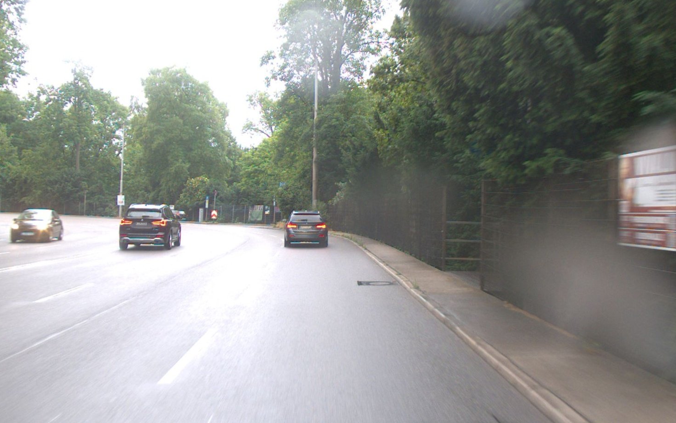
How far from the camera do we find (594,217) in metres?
9.38

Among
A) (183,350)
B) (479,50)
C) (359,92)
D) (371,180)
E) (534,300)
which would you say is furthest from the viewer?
(359,92)

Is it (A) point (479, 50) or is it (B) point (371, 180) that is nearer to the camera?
(A) point (479, 50)

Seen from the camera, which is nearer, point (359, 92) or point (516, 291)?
point (516, 291)

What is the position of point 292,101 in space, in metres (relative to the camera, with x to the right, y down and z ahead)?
(-3.91, -9.00, 63.72)

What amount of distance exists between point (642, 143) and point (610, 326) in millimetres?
2172

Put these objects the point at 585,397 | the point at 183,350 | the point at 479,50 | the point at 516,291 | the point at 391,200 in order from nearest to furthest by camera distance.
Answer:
the point at 585,397
the point at 183,350
the point at 479,50
the point at 516,291
the point at 391,200

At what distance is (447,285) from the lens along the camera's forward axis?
14043 millimetres

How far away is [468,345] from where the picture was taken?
8.55 m

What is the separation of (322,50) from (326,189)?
9.37 m

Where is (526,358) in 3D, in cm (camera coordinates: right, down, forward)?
(182, 136, 724)

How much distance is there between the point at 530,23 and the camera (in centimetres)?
781

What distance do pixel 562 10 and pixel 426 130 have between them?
1088cm

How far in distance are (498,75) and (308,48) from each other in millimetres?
43842

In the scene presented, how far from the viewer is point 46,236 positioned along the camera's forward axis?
33.3 meters

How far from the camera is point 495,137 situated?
1198 cm

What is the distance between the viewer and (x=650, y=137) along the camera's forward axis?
26.0ft

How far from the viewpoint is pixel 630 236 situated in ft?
23.7

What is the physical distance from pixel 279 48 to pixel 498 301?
47313 mm

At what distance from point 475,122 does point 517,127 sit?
577 mm

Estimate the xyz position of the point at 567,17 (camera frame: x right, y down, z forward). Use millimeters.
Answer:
(2862, -2301, 9272)

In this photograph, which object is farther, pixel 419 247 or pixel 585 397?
pixel 419 247

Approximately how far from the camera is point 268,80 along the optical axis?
62.0 m
